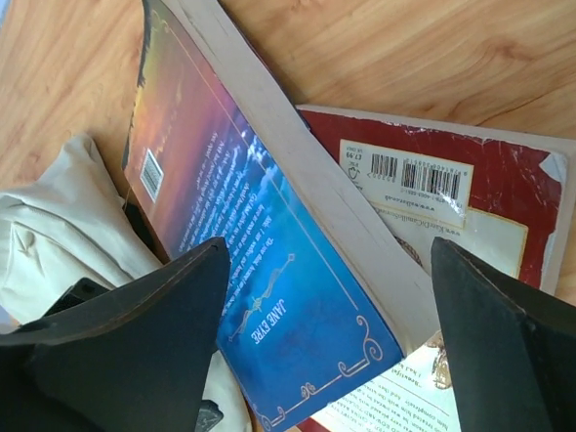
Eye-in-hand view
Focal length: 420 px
Q1. Does the left half of the photo contain more or less of the bag seen at (47, 237) than the right half?
A1. more

Q2. Would shoving the bag seen at (47, 237) rightward bring it closer to the middle of the picture?
A2. yes

